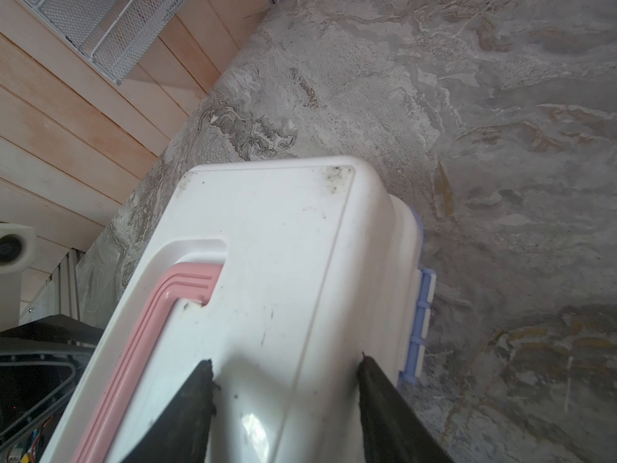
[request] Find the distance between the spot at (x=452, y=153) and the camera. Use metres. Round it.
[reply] 0.23 metres
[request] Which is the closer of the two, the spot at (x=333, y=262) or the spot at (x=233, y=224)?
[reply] The spot at (x=333, y=262)
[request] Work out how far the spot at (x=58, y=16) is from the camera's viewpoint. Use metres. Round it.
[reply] 0.35 metres
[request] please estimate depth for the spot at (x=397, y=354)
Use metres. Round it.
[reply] 0.11 metres
